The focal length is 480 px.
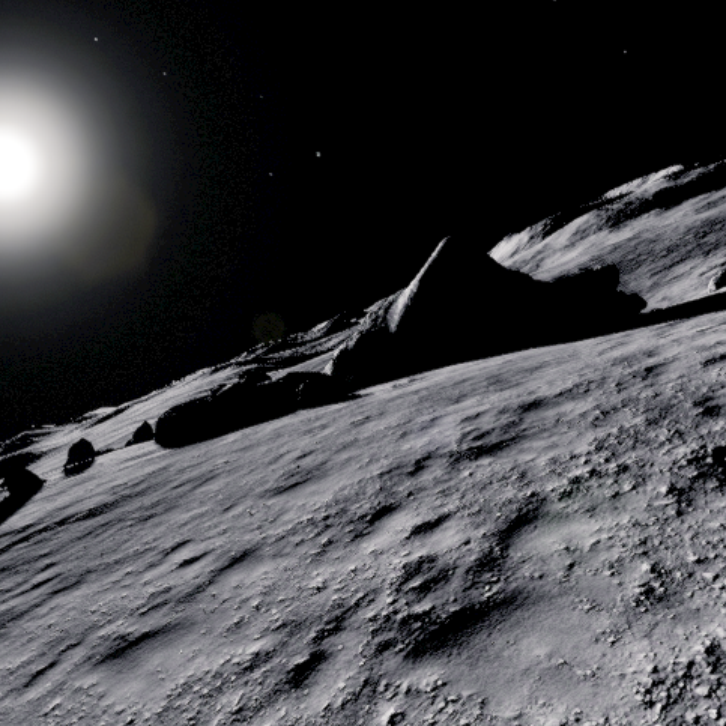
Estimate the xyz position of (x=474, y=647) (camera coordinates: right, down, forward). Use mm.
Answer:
(873, 2273, 3821)

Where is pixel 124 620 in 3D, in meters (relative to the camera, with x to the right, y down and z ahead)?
(-3.33, 3.59, 6.43)

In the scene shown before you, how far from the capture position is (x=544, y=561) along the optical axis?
4553mm

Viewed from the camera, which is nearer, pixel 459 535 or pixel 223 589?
pixel 459 535

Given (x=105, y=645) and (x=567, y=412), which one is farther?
(x=567, y=412)

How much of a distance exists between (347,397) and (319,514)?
1217cm

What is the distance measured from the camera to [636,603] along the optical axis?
3.70m

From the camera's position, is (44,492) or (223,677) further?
(44,492)

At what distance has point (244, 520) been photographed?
28.1ft

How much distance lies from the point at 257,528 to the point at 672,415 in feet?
21.1

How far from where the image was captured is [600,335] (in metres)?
15.9

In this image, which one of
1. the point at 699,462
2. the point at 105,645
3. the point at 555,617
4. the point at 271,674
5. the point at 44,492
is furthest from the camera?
the point at 44,492

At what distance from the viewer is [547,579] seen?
4.29 metres

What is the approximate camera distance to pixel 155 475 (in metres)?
15.6

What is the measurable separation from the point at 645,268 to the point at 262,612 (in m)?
59.9

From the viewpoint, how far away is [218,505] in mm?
10003

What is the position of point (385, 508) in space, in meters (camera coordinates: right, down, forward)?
(0.31, 2.15, 7.00)

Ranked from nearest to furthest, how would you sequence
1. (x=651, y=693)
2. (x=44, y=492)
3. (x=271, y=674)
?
(x=651, y=693) < (x=271, y=674) < (x=44, y=492)

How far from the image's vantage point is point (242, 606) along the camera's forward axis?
223 inches

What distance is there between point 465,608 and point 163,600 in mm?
4544

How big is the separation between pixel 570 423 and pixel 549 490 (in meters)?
2.25

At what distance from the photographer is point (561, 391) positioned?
375 inches

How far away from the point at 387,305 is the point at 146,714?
976 inches
